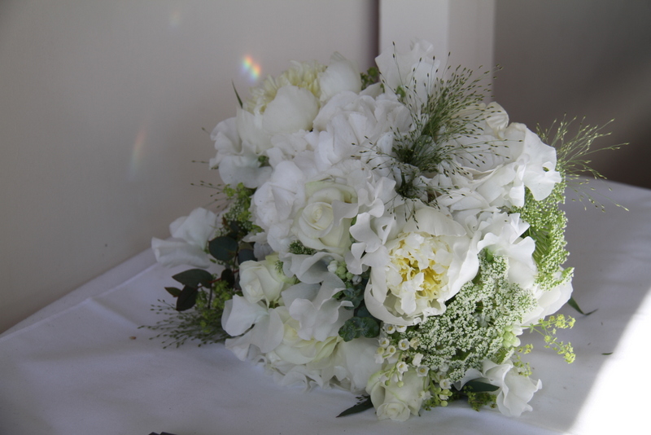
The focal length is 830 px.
Query: Please tell me whether the white bridal bouquet @ 380,236 or the spot at pixel 123,167 is farther from the camera.
Result: The spot at pixel 123,167
Query: Of the two, the spot at pixel 319,13 and the sweet pea flower @ 187,240, which is closest to the camera?
Result: The sweet pea flower @ 187,240
Query: Quick one: depth of the spot at pixel 32,107?
Result: 598 mm
Query: How far apart, point to point, are the white bridal bouquet @ 380,236 and the sweet pea flower @ 187,240?
Result: 185 mm
Query: How far into the scene is the spot at pixel 190,287, counting from the camera?
Result: 599 mm
